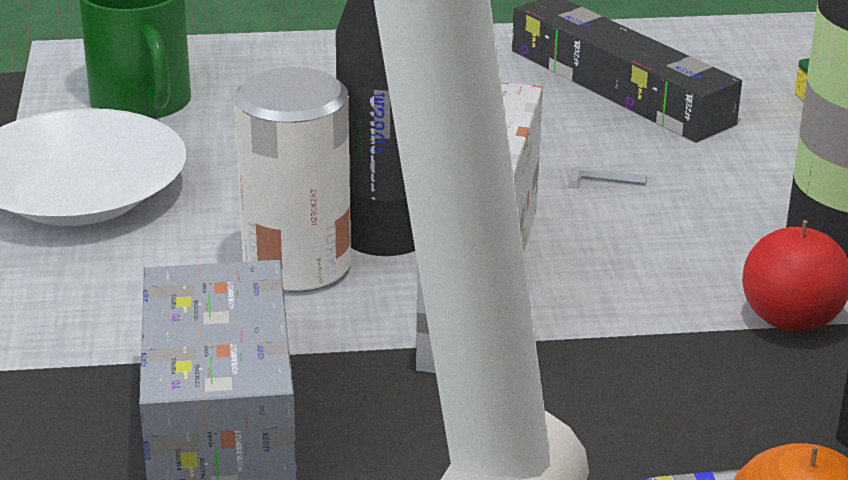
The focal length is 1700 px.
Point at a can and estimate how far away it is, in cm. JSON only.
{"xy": [295, 174], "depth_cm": 97.4}
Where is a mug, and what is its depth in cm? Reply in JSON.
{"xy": [136, 55], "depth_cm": 118.1}
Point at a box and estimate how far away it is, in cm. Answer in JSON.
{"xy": [216, 373], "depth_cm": 84.5}
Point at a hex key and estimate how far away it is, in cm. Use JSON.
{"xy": [604, 176], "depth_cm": 113.7}
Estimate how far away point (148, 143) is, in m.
1.147
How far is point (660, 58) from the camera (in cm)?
121.8
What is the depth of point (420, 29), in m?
0.574
